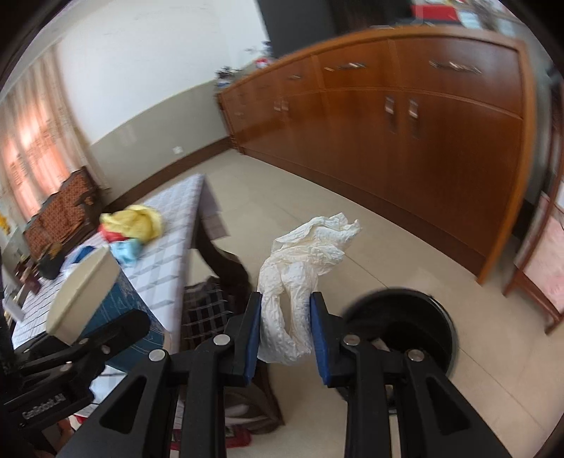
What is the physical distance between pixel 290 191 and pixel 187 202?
37.48 inches

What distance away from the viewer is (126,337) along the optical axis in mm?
79

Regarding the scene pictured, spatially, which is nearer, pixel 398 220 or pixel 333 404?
pixel 333 404

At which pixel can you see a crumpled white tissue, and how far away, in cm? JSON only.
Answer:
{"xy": [303, 275], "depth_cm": 12.2}

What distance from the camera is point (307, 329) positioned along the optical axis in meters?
0.114

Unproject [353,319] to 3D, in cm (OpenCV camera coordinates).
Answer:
(13.6, 14.8, 38.7)

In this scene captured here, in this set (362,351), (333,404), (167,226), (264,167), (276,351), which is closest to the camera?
(362,351)

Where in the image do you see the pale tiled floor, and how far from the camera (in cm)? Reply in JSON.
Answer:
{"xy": [405, 247], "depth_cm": 74.7}

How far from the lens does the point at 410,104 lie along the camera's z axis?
0.465 metres

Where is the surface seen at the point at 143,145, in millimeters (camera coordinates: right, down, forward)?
(-1683, -1186, 2021)

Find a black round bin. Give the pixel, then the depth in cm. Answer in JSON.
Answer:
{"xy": [409, 328], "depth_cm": 41.4}

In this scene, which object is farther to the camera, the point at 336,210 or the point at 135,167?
the point at 135,167

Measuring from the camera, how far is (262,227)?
1.073 meters

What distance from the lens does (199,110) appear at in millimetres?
2135

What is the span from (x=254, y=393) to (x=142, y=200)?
2.617 m

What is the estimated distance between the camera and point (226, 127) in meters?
2.423

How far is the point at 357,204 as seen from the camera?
102.0 centimetres

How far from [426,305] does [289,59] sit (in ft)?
3.637

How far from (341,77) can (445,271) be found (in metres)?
0.812

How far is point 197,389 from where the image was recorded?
5.2 centimetres
